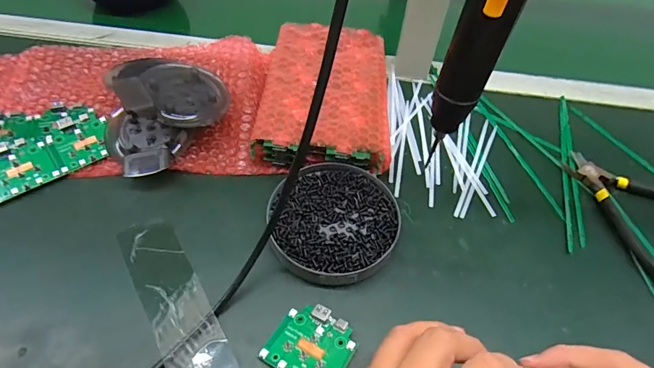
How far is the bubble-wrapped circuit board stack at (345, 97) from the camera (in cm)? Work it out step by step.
Endpoints: (320, 24), (320, 160)
True size ≈ 15.2 cm
Size in the image = 160 - 24 = 136 px
Focal length ≈ 410 px
Depth = focal length × true size / size in the image = 410 × 15.2 / 136 = 45.8 cm
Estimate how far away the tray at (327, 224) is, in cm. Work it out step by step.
Endpoints: (362, 168), (311, 283)
True size ≈ 11.0 cm
Size in the image = √((362 - 311)² + (283 - 168)²) = 126 px
Depth = focal length × true size / size in the image = 410 × 11.0 / 126 = 35.8 cm
